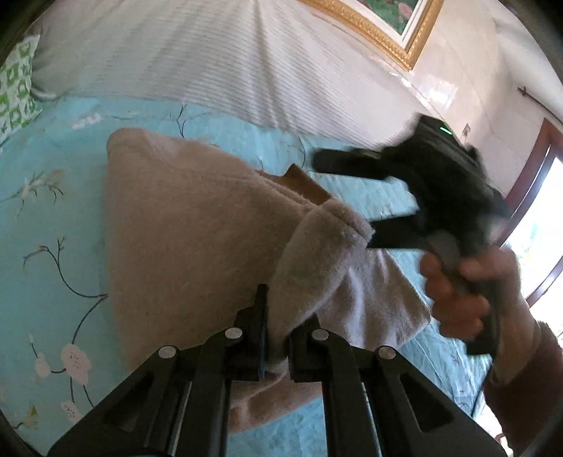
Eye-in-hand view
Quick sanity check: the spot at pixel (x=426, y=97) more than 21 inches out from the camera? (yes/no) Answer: yes
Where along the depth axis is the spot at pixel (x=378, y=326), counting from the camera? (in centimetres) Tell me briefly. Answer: Seen from the camera, the spot at pixel (x=378, y=326) lies at a depth of 19.2 centimetres.
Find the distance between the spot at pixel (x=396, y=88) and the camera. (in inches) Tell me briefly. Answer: From where the picture was taken, the spot at pixel (x=396, y=88) is about 22.2 inches away.
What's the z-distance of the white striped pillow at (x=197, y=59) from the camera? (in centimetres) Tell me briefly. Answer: The distance from the camera to the white striped pillow at (x=197, y=59) is 31.7 centimetres.
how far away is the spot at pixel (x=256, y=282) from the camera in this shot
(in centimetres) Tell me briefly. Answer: Looking through the camera, the spot at pixel (x=256, y=282) is about 12.2 centimetres away.
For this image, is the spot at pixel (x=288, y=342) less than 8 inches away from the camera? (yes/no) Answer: yes
